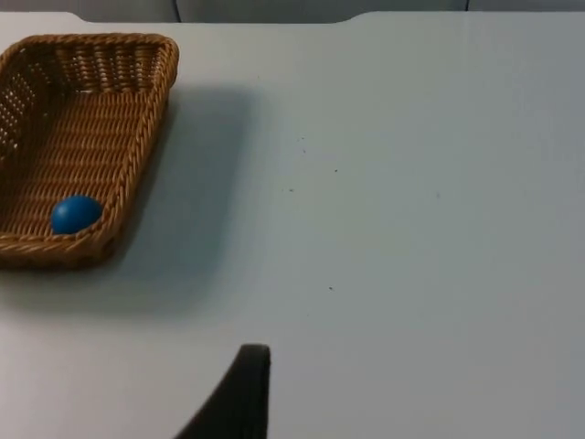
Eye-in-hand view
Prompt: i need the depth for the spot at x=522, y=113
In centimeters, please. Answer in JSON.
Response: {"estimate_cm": 57.7}

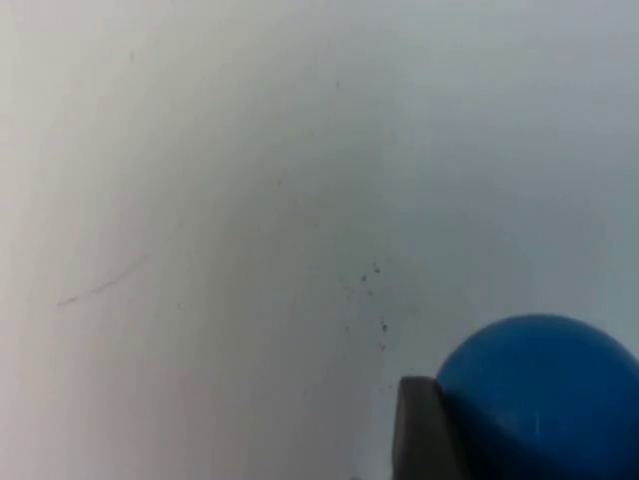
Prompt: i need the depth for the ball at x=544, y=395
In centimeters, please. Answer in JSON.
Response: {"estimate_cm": 11.3}

